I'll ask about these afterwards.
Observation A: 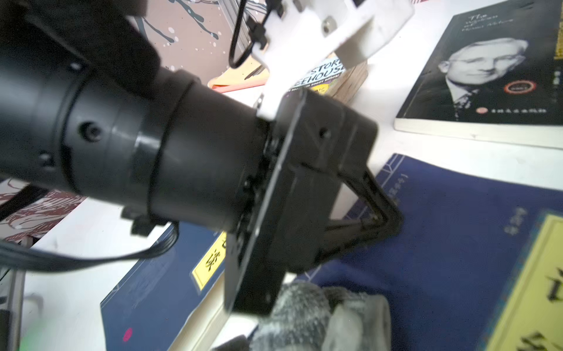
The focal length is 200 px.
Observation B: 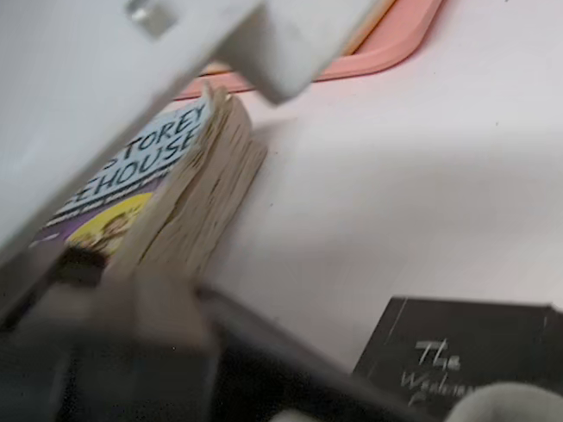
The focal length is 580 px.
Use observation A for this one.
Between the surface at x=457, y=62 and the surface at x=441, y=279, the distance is 19.0 centimeters.
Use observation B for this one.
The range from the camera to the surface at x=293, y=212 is 29.7 centimeters.
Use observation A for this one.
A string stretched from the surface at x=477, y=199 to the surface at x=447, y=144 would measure 4.7 centimeters.
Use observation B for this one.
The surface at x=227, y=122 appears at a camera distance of 32.3 centimeters.
